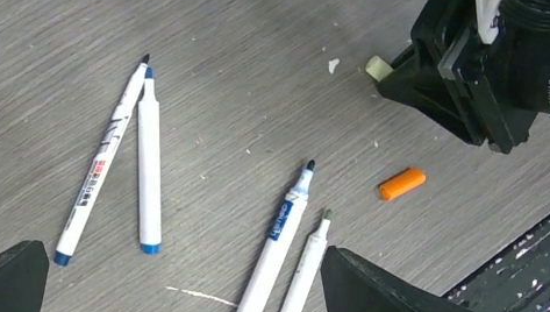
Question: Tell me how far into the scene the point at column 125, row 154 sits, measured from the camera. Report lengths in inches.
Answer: 11.7 in

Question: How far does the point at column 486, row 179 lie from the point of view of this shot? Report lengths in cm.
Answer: 40.7 cm

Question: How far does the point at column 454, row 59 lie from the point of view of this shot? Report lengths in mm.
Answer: 238 mm

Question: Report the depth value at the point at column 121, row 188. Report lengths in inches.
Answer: 11.6 in

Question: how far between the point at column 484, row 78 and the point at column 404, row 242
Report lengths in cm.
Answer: 16.8 cm

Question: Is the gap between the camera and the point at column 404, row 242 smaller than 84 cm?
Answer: yes

